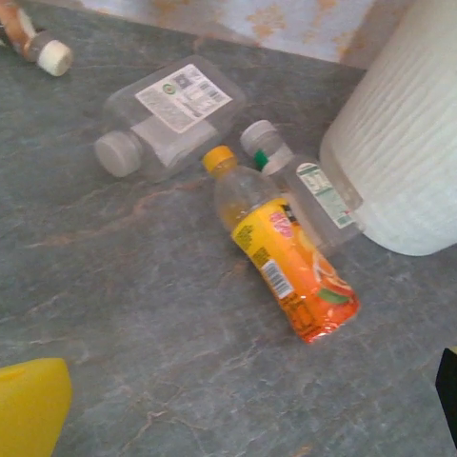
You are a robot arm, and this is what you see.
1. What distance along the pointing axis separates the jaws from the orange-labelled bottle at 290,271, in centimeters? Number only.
20.7
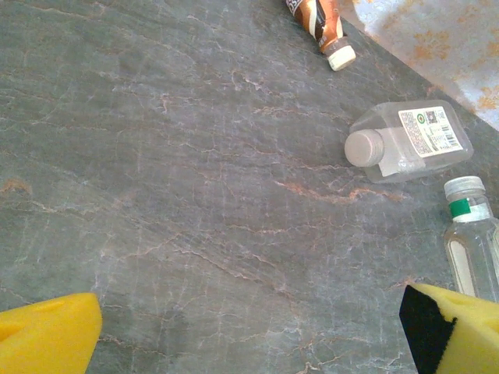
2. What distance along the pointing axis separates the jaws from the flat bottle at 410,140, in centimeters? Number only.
25.8
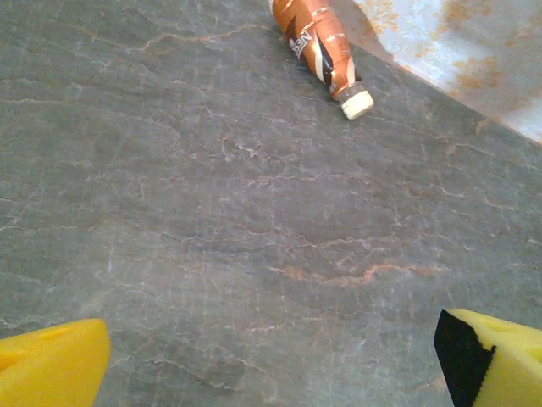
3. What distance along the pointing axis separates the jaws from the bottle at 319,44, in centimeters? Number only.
32.0
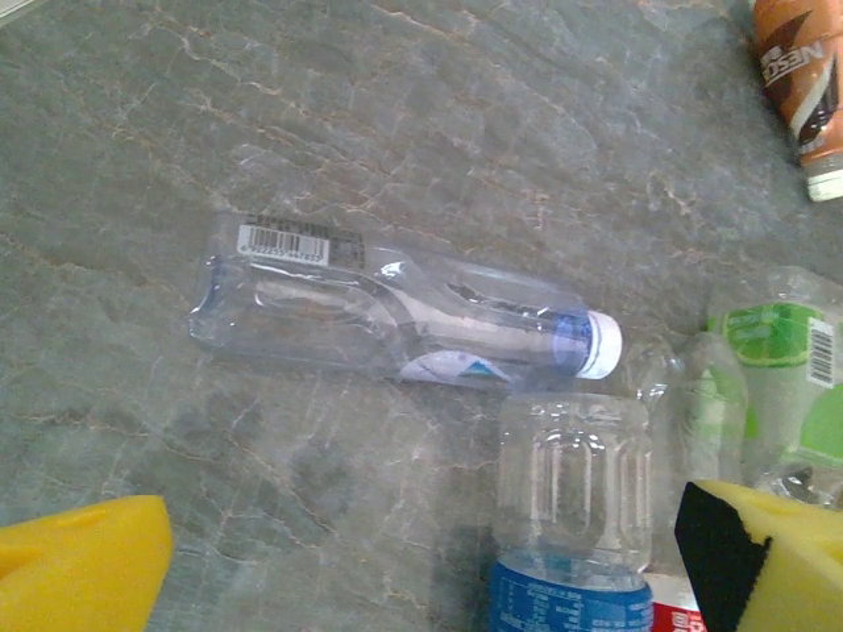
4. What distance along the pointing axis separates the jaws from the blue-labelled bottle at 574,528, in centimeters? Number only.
7.5
